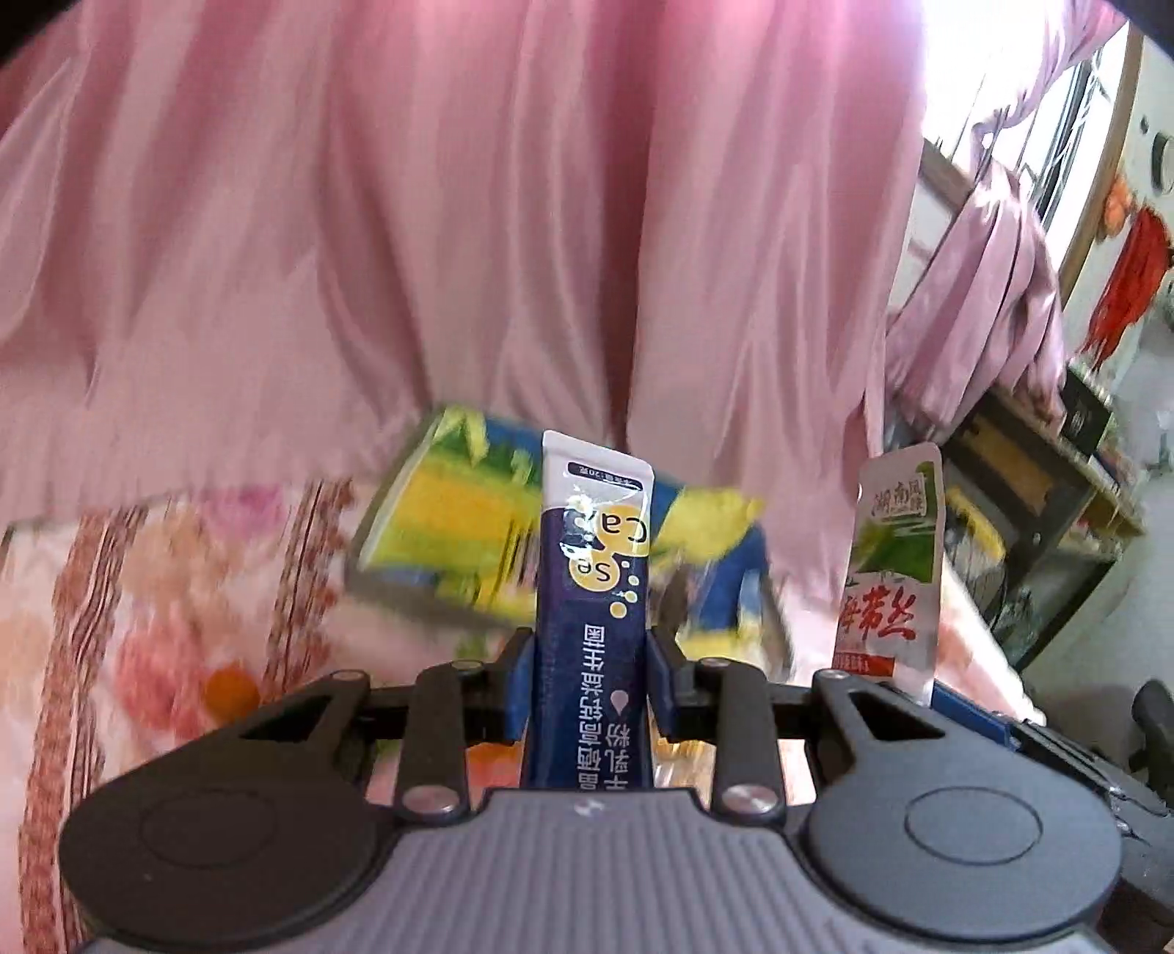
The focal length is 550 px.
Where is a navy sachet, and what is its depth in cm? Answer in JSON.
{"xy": [592, 616], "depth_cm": 13.8}
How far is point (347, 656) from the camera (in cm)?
32.1
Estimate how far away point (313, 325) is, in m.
0.46
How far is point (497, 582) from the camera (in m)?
0.41
